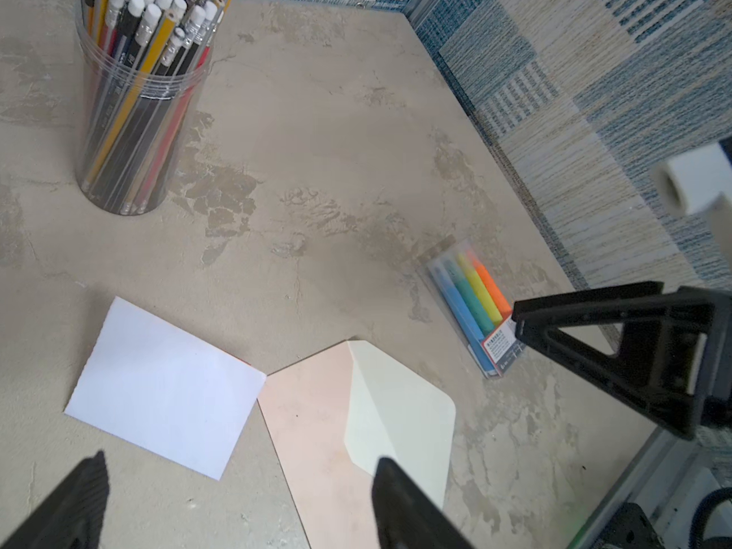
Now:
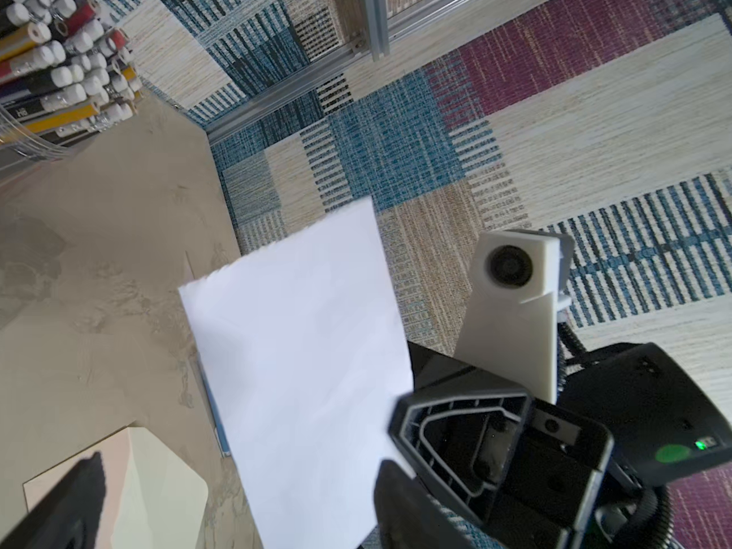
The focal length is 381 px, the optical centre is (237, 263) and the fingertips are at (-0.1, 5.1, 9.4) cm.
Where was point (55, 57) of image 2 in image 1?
out of view
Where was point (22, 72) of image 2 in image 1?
[114, 21]
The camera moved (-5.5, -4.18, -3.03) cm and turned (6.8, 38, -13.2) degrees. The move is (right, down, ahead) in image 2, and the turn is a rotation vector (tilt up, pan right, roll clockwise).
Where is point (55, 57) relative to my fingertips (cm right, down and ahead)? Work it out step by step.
Same point in image 1: out of view, so can't triangulate
Estimated depth ≈ 16.4 cm
Right of the camera ≈ -7.8 cm
Down from the camera ≈ -8.3 cm
Offset = (right, down, depth) - fingertips = (-7.8, -8.3, 16.4) - (-0.1, 5.1, 9.4) = (-7.7, -13.4, 7.0) cm
Would closing now pinch that exact spot? no
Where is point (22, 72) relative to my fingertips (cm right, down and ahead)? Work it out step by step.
Same point in image 1: (114, 21)
Lens distortion: small
Without the rotation = (114, 21) rotated by (-6.8, -38, 13.2) degrees = (-172, -93)
Disparity in x = -172 - 22 = -194 px
Pixels from centre = -172 - 237 = -409 px
Depth = (focal length × move right - pixels from centre × move ahead) / disparity = (381 × (-5.5) - (-409) × (-3.03)) / (-194) = (-2095.5 - 1239.27) / (-194) = -3334.77 / (-194) = 17.2 cm
Right of the camera ≈ -9.6 cm
Down from the camera ≈ -8.1 cm
Offset = (right, down, depth) - fingertips = (-9.6, -8.1, 17.2) - (-0.1, 5.1, 9.4) = (-9.5, -13.2, 7.8) cm
Would closing now pinch that exact spot? no
